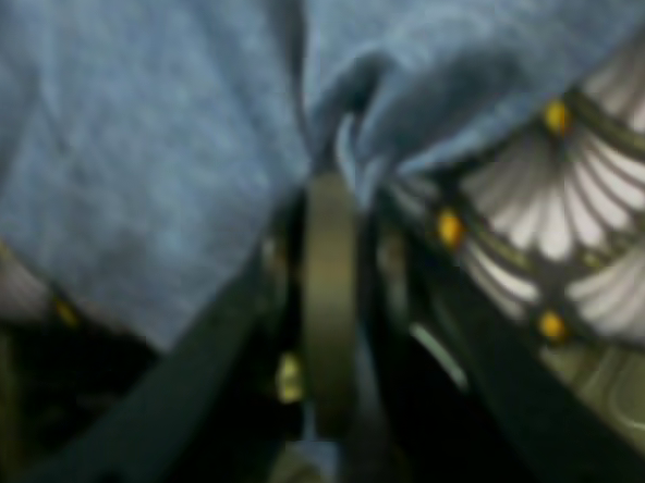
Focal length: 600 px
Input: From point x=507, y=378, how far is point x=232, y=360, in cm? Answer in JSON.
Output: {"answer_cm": 3.4}
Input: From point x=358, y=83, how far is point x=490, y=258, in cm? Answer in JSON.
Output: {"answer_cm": 4.0}
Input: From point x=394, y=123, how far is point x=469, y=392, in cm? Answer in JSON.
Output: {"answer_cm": 5.2}
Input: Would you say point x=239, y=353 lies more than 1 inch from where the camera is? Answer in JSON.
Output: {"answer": true}
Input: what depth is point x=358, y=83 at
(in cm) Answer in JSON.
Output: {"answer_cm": 10.7}
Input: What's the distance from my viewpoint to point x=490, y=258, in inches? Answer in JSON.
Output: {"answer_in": 4.4}
